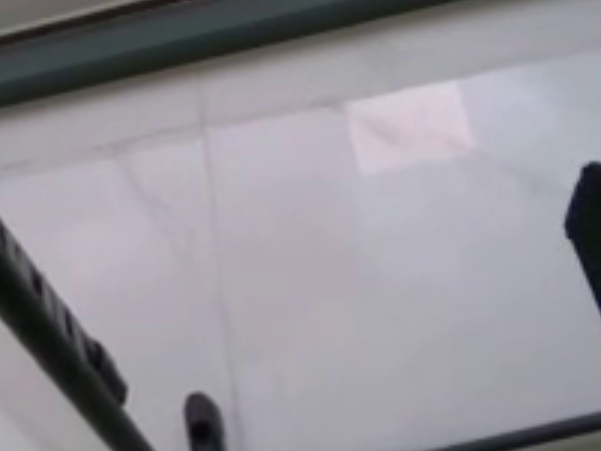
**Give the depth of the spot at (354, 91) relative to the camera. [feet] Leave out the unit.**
5.2

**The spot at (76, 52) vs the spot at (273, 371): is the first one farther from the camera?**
yes

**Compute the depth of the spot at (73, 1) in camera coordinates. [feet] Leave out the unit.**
5.0

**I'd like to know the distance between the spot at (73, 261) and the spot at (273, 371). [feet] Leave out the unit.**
1.2

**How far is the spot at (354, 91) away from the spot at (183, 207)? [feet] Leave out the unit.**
1.1

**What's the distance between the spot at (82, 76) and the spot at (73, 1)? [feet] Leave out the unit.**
0.4

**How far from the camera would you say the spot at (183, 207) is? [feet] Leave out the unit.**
5.0

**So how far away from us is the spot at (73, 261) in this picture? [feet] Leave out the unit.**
4.9

